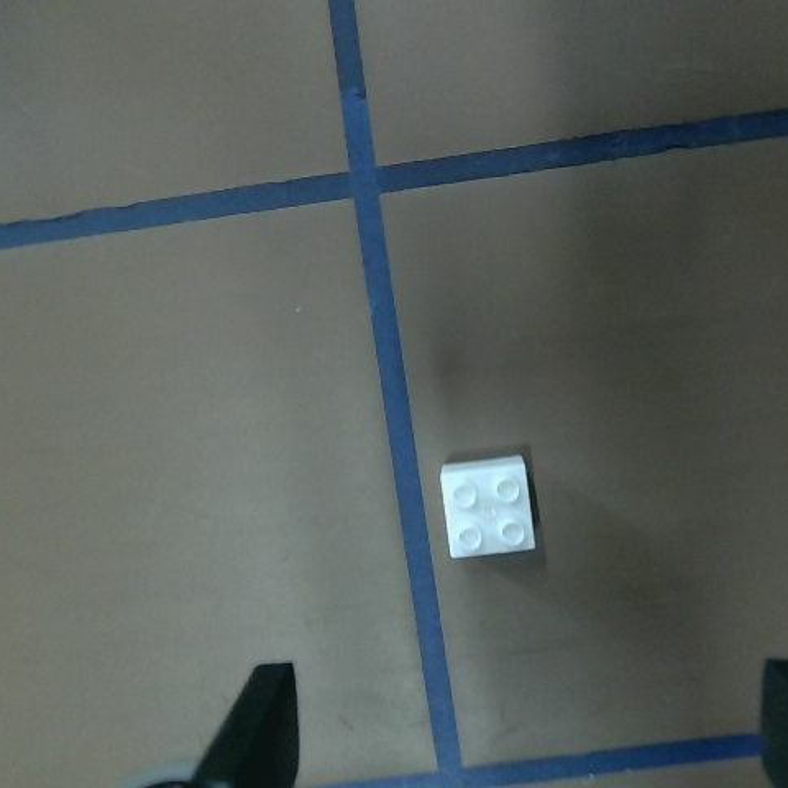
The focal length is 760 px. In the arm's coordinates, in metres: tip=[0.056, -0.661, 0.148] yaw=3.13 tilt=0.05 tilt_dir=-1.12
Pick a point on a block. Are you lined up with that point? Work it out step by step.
Block: pixel (486, 491)
Where the gripper would land: (517, 528)
Error right in the picture ≈ -0.011 m
Error up in the picture ≈ 0.014 m
Picture right, in the arm's axes = (cos(yaw), sin(yaw)) = (cos(3.13), sin(3.13)) = (-1.000, 0.012)
Picture up, in the arm's axes = (-sin(yaw), cos(yaw)) = (-0.012, -1.000)
Move = error right × picture right + error up × picture up = -0.011 × (-1.000, 0.012) + 0.014 × (-0.012, -1.000) = (0.011, -0.014) m
Goal = tip + move = (0.056, -0.661) + (0.011, -0.014) = (0.067, -0.675) m
Distance to move = √(0.011² + (-0.014)²) = 0.018 m
Lined up (within 0.02 m)? 0.018 < 0.02, so yes
